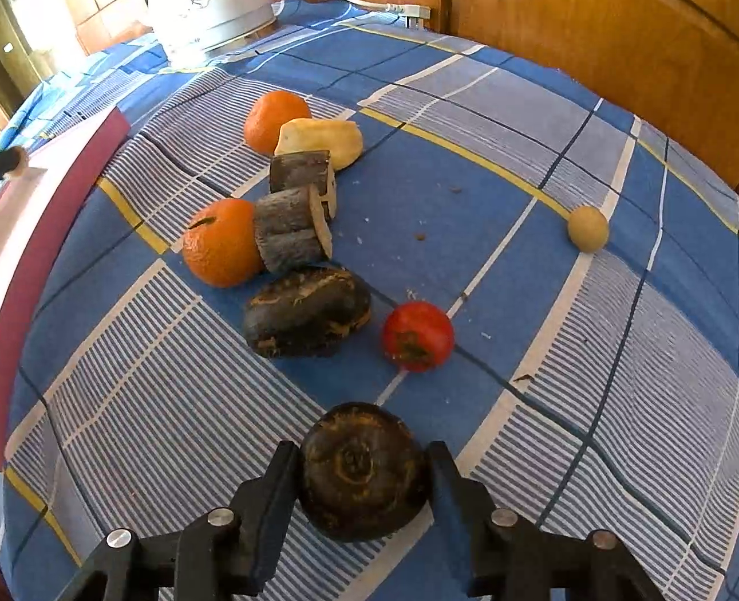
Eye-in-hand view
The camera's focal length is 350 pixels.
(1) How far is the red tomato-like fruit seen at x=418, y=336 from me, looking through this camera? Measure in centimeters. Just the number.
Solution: 11.7
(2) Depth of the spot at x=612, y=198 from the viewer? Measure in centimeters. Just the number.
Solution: 17.8
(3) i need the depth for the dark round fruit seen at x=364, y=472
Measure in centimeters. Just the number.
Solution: 9.4
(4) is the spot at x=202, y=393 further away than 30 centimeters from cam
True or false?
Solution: False.
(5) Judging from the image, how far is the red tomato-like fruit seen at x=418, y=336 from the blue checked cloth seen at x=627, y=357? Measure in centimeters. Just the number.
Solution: 10.6
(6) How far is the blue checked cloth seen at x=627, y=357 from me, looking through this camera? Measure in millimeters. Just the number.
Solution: 131
